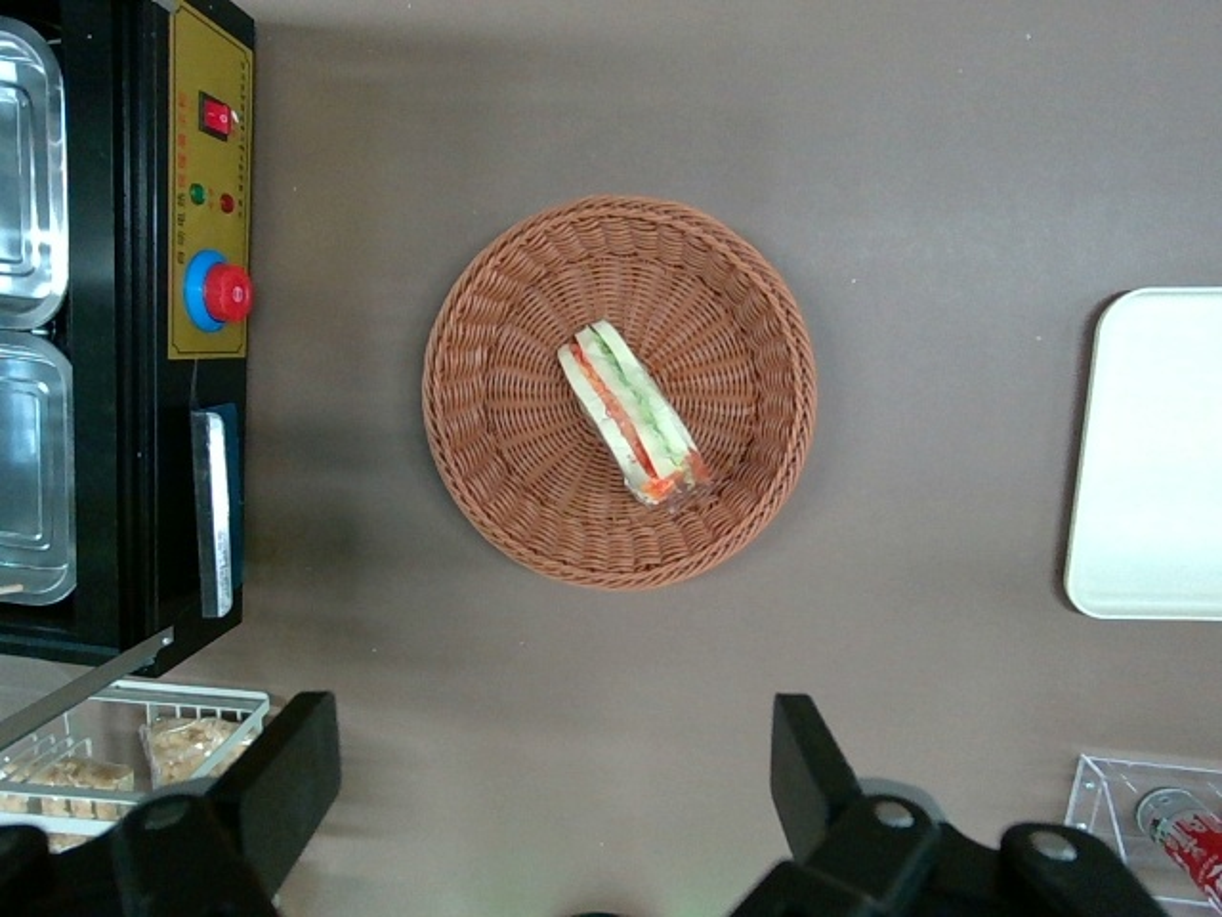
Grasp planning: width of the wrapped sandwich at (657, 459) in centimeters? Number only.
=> 5.1
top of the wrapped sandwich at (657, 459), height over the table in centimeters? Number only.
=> 12.5
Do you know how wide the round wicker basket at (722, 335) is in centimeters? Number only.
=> 29.1
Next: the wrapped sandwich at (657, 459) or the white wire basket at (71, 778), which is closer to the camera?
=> wrapped sandwich
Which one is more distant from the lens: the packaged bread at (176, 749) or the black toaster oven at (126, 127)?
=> packaged bread
